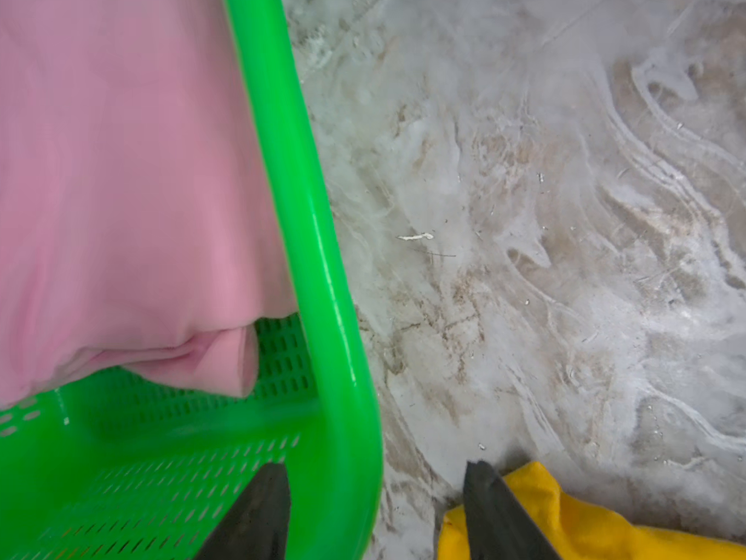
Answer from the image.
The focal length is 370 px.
how much left or right till im lined up with the mustard yellow t-shirt at column 601, row 546
Measure in centimeters. Use a full sentence.
Measured sideways from the fingers, the position of the mustard yellow t-shirt at column 601, row 546 is 9.5 cm right.
I need to line up with the green basket at column 316, row 249. How far sideways (centimeters)? Use a full sentence.
The sideways correction needed to align the end effector with the green basket at column 316, row 249 is 1.9 cm left.
Aligning with the pink t-shirt at column 59, row 186. Lateral correction? Vertical correction (centimeters)? Use a full sentence.
To aim the arm at the pink t-shirt at column 59, row 186, jog it 15.7 cm left and 4.0 cm up.
Moving forward 7 cm along where it's aimed, does the hand stay short of the pink t-shirt at column 59, row 186?
yes
I'd like the distance from the camera to the green basket at column 316, row 249. Measure in centimeters. Use a full sentence.
Seen from the camera, the green basket at column 316, row 249 lies at a depth of 10.6 cm.
